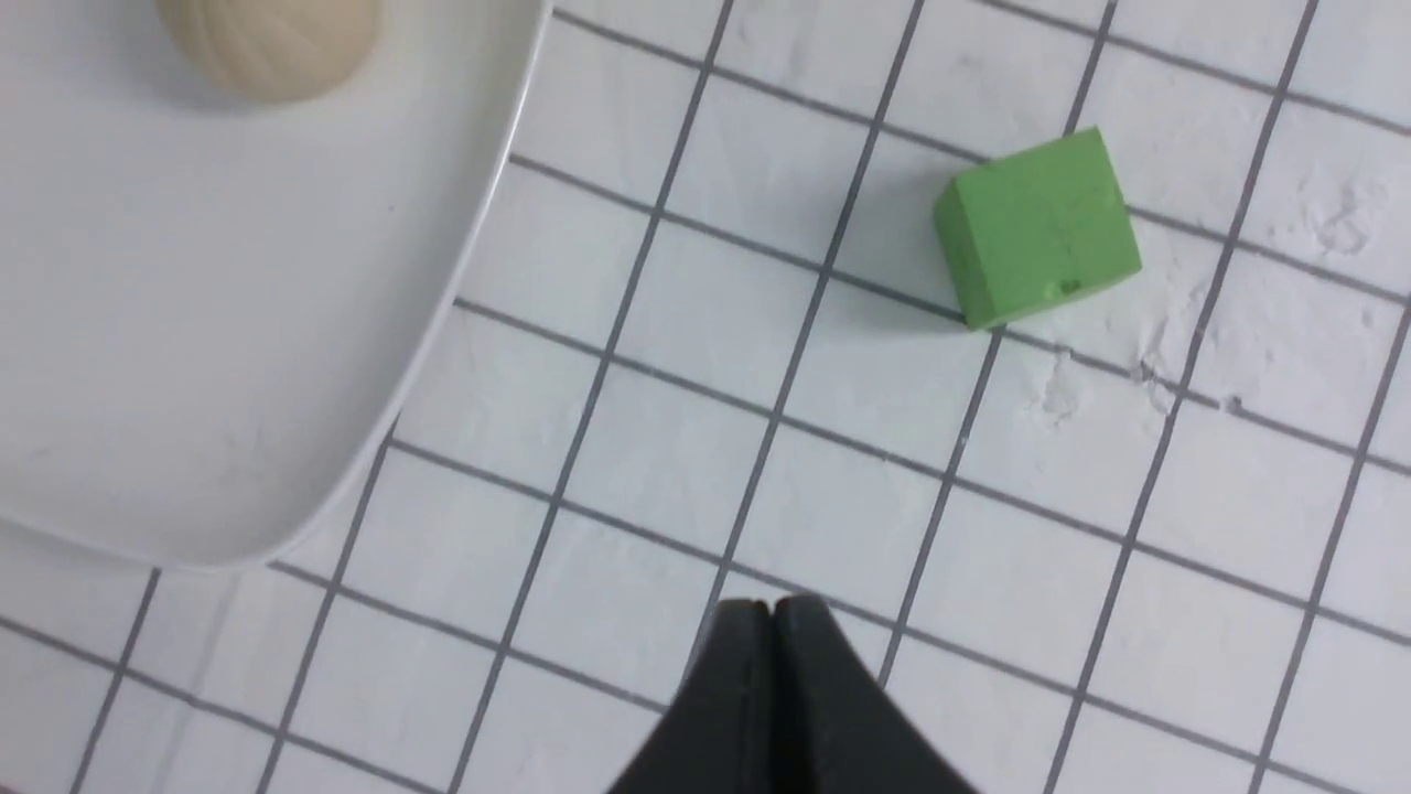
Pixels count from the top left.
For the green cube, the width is 4.2 cm.
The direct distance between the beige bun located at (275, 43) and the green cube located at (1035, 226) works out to 18.4 cm.
